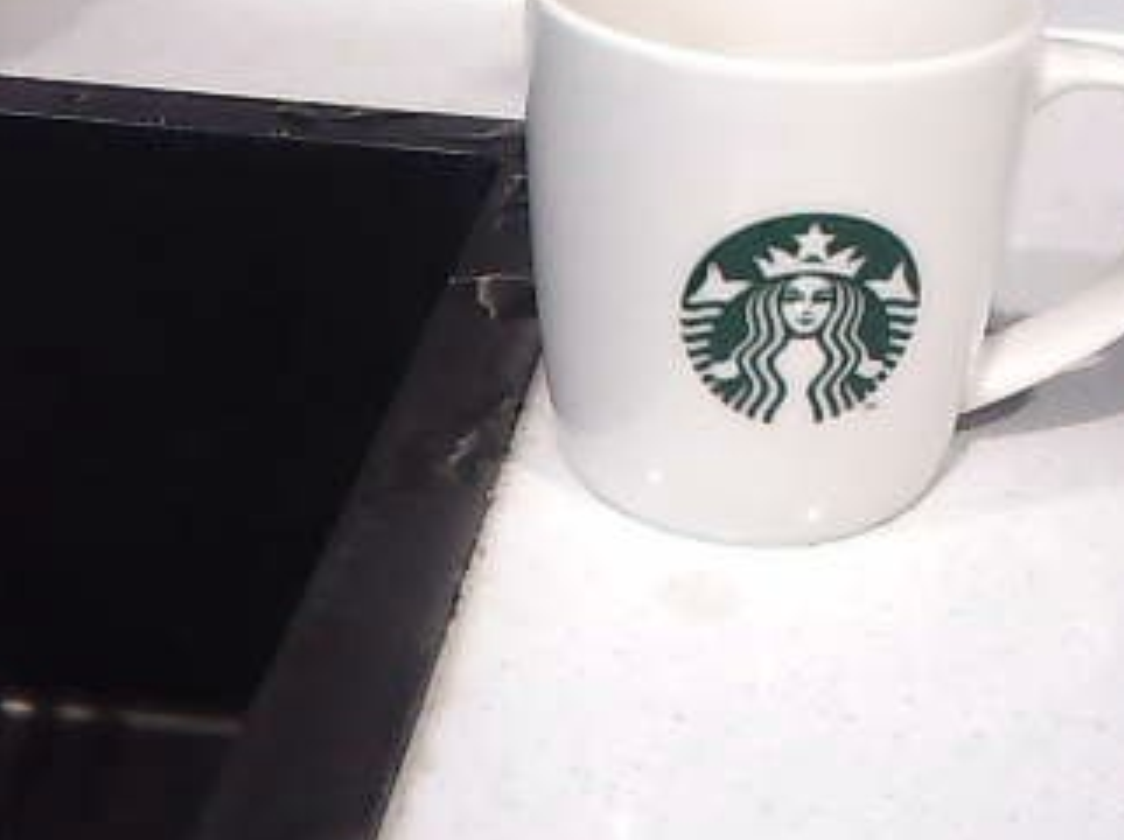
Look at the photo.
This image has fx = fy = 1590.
Would it be a mistake to say the white mug is bigger than the round green logo?
No.

If someone claimed the white mug is larger than the round green logo, would they be in error?
No.

Drag the round green logo horizontally toward the nearest side edge of the frame. Which of its sides is at the back, right or left?
Left.

